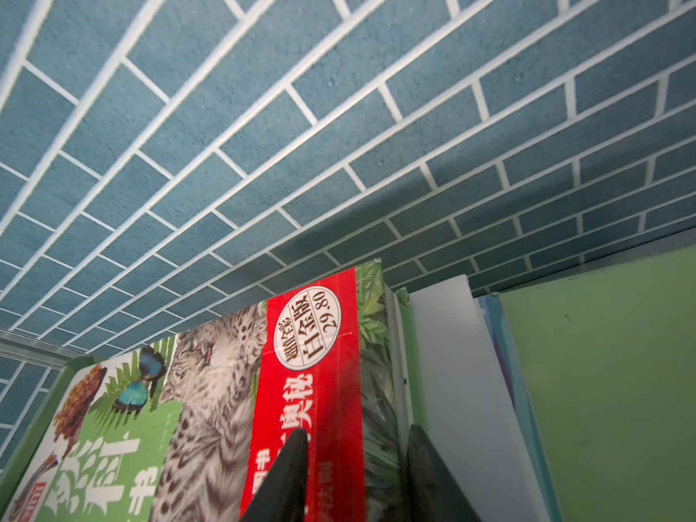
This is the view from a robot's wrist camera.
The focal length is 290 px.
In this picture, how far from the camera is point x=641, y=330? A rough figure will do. 12 cm.
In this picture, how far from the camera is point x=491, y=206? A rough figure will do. 33 cm.
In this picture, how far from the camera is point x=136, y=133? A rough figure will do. 27 cm.
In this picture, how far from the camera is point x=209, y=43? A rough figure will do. 22 cm.
